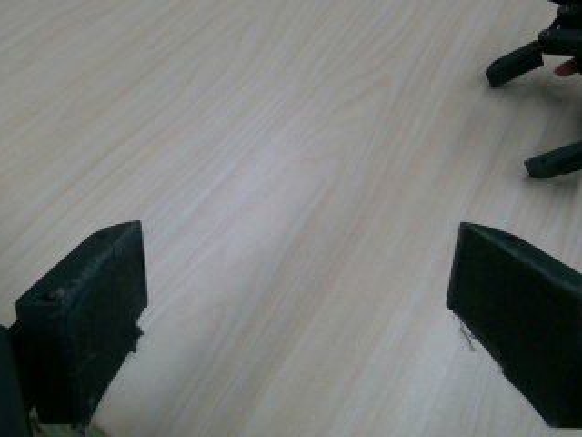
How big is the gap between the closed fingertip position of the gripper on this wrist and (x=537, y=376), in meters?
0.062

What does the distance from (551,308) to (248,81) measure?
0.977ft

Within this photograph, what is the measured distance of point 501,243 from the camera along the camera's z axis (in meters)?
0.084

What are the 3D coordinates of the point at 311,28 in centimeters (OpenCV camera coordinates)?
(1.9, -17.7, 36.9)

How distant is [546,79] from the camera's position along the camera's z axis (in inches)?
14.76

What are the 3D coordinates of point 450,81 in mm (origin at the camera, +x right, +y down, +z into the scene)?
(141, -123, 362)

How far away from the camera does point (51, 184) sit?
25.8 centimetres

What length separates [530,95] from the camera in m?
0.363

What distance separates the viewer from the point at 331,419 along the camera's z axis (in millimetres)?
216

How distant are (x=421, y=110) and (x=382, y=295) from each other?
0.171 m

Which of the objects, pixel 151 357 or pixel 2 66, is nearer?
pixel 151 357

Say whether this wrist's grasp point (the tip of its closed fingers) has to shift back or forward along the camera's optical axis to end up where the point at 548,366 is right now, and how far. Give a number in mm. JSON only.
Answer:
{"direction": "back", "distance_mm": 41}

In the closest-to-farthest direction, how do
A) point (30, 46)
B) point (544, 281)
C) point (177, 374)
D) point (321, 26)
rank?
point (544, 281), point (177, 374), point (30, 46), point (321, 26)

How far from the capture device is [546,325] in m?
0.073

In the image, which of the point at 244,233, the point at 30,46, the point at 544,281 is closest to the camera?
the point at 544,281

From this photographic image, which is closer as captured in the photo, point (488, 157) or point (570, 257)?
point (570, 257)

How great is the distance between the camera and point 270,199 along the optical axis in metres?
0.276

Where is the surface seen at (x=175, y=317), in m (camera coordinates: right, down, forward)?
(-0.068, 0.058, 0.228)

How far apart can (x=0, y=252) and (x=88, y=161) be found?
0.081m

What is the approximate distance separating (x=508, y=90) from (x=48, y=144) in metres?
0.384

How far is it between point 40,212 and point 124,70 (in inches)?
5.45

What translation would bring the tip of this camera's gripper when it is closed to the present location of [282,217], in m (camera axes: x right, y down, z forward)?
(-0.008, -0.008, 0.156)

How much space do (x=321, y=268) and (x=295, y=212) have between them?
4.3cm

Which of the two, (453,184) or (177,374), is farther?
(453,184)

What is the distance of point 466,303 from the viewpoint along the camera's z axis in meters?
0.093

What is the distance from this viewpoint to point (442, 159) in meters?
0.316

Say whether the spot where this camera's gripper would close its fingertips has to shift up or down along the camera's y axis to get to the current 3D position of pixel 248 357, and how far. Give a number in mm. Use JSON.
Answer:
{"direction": "down", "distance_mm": 72}
